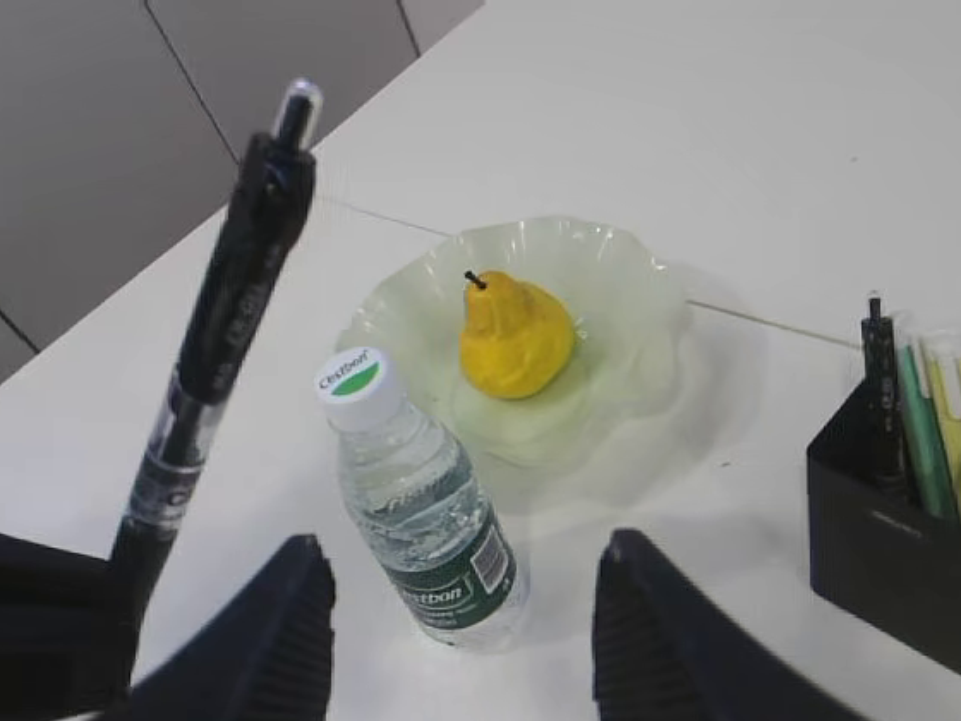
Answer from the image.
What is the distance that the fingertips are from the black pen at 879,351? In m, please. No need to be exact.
Roughly 0.27 meters.
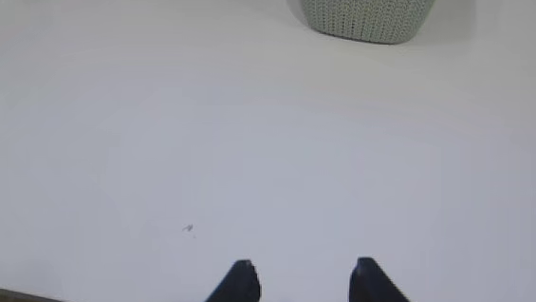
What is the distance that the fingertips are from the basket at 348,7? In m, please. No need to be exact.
Roughly 0.39 meters.
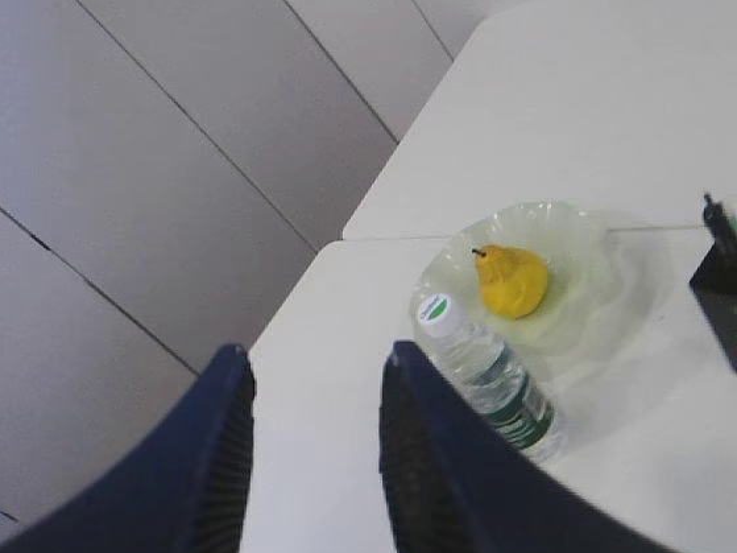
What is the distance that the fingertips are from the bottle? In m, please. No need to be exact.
Roughly 0.41 meters.
